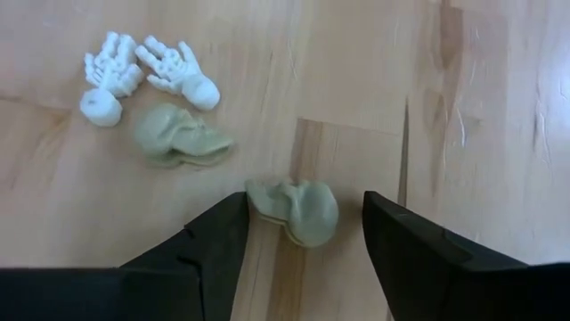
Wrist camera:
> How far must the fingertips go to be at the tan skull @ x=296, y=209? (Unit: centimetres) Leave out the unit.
1.4
